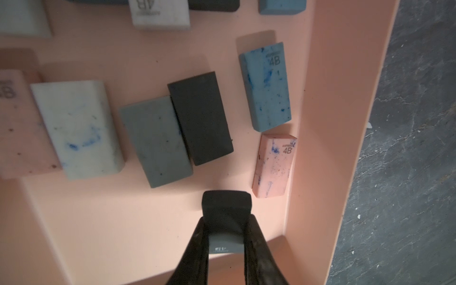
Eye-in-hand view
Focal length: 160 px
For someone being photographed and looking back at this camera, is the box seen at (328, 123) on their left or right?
left
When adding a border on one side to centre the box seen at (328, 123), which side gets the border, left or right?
right
